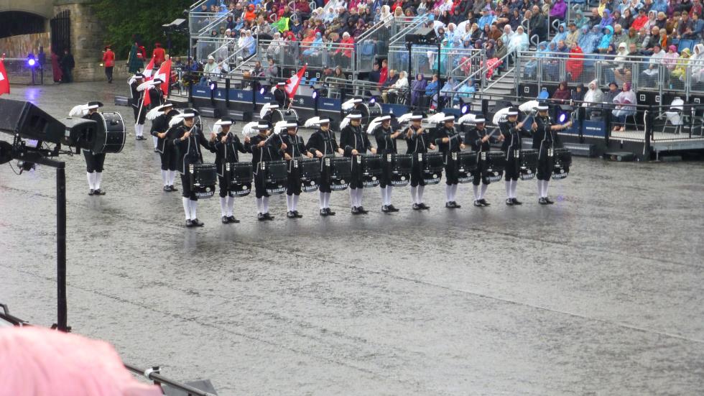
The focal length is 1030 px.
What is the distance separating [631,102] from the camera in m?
25.0

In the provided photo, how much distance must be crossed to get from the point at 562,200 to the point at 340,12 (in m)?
17.5

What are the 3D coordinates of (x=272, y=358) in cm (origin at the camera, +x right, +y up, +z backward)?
(-74, -149, -952)

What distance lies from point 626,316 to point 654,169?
12038 millimetres

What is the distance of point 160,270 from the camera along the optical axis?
13.5m

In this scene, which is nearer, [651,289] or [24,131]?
[24,131]

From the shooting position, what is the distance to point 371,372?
908cm

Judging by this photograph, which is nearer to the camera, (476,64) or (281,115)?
(281,115)

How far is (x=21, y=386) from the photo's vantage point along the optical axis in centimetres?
152

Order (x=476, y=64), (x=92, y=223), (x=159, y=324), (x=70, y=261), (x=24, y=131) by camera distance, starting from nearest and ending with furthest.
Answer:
(x=24, y=131)
(x=159, y=324)
(x=70, y=261)
(x=92, y=223)
(x=476, y=64)

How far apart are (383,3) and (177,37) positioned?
14266 millimetres

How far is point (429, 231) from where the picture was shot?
1619 cm

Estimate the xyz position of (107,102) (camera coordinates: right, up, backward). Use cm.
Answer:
(-874, 341, -3669)

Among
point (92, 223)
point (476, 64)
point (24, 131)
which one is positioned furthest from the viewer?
point (476, 64)

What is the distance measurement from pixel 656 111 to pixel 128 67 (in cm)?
2586

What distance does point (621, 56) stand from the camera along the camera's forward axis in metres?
25.8

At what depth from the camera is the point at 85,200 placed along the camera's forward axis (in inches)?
747

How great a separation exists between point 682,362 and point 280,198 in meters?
11.2

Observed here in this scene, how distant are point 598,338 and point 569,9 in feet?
69.0

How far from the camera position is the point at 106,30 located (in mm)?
47438

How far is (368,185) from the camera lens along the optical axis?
17938 mm

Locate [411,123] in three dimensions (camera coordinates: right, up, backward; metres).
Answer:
(1.09, 1.36, -18.66)
